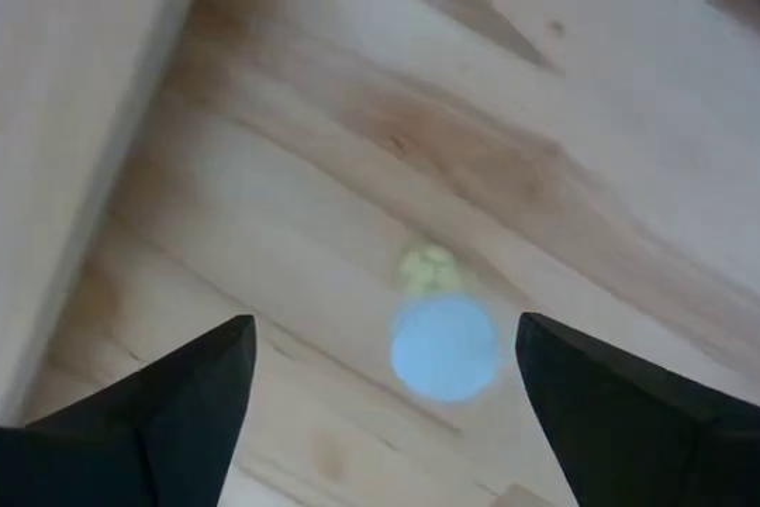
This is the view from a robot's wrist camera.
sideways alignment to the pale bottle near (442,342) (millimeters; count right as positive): 12
